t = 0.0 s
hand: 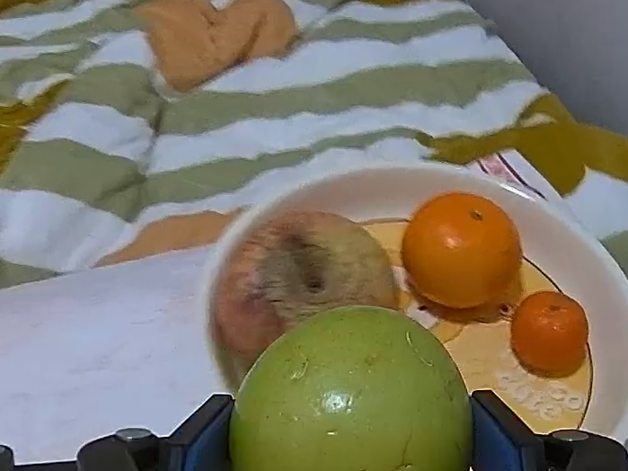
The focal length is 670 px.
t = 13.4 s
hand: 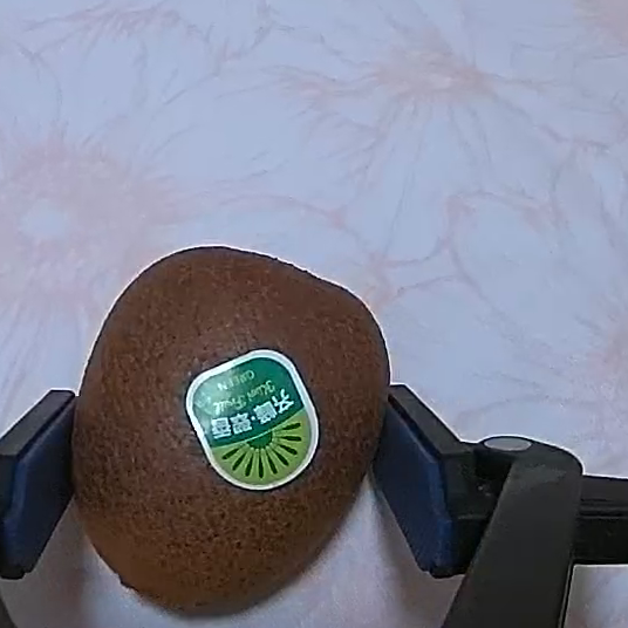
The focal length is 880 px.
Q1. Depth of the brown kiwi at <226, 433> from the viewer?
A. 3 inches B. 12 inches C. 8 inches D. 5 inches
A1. D

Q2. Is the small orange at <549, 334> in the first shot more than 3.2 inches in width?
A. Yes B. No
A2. B

